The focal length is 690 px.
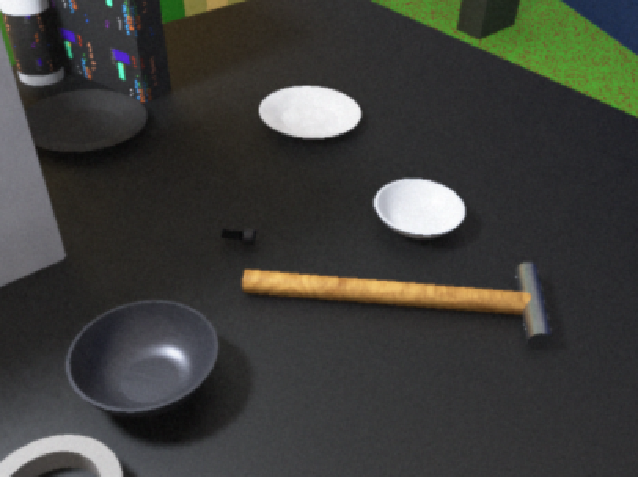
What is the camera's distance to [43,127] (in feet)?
3.26

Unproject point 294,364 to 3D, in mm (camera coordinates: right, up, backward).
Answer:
(-23, -127, -684)

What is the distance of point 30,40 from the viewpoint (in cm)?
105.3

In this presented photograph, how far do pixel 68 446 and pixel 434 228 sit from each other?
480 millimetres

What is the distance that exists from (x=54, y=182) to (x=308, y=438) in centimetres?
50.2

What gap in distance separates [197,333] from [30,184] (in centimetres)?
23.0

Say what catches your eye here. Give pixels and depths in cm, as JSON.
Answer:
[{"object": "plate", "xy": [84, 120], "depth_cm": 101.8}]

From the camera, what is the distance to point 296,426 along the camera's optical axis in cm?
62.8

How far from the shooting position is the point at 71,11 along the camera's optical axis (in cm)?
105.5

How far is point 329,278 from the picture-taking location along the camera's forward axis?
0.74 meters

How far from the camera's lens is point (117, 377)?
0.66m

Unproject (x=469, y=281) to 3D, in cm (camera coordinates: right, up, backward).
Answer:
(17.5, -5.1, -78.3)

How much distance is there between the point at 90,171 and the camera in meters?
0.93

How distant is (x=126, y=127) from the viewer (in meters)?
1.00
